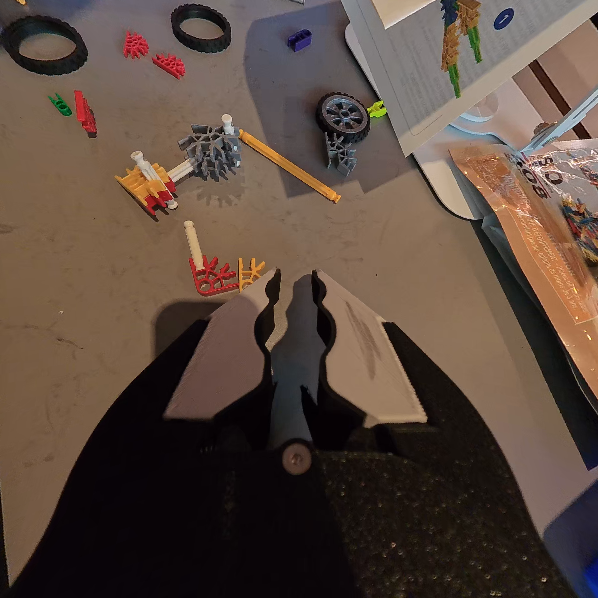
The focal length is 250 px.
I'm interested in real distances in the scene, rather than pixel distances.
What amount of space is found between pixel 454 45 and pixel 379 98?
0.111 m

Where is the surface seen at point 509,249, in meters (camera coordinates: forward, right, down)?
(0.191, 0.160, -0.038)

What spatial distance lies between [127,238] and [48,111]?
4.08 inches

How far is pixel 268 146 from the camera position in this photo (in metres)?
0.179

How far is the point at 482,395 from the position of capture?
0.536 feet

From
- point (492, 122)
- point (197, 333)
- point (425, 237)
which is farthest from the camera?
point (492, 122)

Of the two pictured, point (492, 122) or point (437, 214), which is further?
point (492, 122)

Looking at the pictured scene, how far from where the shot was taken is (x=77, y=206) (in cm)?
14.8

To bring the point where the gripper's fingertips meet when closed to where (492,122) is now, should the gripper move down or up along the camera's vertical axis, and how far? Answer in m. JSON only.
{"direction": "up", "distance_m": 0.147}

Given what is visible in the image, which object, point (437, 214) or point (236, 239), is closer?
point (236, 239)

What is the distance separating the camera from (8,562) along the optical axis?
0.339 feet

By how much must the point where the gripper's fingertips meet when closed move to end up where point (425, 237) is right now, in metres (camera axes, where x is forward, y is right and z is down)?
(0.038, 0.096, -0.032)

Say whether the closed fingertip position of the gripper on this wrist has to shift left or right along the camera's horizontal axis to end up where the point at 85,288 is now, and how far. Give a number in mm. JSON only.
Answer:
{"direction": "left", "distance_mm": 117}

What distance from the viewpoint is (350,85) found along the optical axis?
22.1 cm

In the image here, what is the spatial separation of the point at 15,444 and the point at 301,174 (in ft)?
0.698

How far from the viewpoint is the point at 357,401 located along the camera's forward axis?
67mm

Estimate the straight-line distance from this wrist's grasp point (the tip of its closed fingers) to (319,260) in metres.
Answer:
0.024

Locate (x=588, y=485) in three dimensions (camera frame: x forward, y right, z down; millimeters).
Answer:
(159, 184, 118)

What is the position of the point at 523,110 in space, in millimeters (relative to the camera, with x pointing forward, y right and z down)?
(249, 223, -187)

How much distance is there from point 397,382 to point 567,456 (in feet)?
0.614

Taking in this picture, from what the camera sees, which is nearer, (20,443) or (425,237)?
(20,443)

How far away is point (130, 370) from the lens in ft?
0.429

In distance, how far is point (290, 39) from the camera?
21.3 centimetres

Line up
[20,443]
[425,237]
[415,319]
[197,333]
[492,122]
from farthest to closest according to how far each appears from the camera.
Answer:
[492,122]
[425,237]
[415,319]
[20,443]
[197,333]

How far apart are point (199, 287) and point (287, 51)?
224 millimetres

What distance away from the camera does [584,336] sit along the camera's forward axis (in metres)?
0.163

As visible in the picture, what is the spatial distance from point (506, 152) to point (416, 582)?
0.976ft
